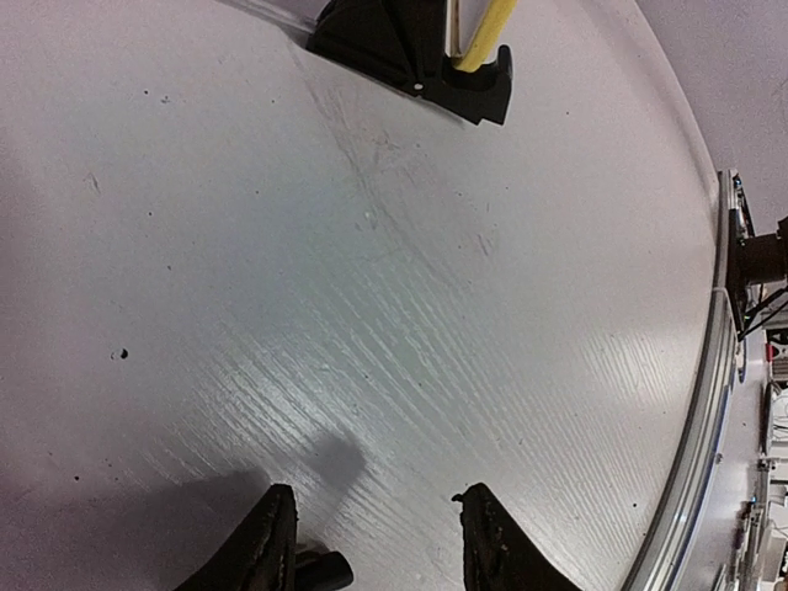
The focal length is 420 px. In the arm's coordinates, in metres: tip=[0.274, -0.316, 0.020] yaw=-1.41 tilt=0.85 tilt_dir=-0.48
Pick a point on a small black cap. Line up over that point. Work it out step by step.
Small black cap: at (323, 569)
Going straight down, the gripper lands at: (348, 484)
Gap right in the picture ≈ -0.010 m
Gap up in the picture ≈ -0.023 m
Picture right, in the arm's axes = (cos(yaw), sin(yaw)) = (cos(-1.41), sin(-1.41)) = (0.160, -0.987)
Picture up, in the arm's axes = (-sin(yaw), cos(yaw)) = (0.987, 0.160)
Move = gap right · picture right + gap up · picture up = -0.010 · (0.160, -0.987) + (-0.023) · (0.987, 0.160) = (-0.024, 0.006) m
Target = tip + move = (0.274, -0.316) + (-0.024, 0.006) = (0.250, -0.310) m
Distance to move = √((-0.024)² + 0.006²) = 0.025 m
Lined up before moving (within 0.02 m)? 0.025 ≥ 0.02, so no
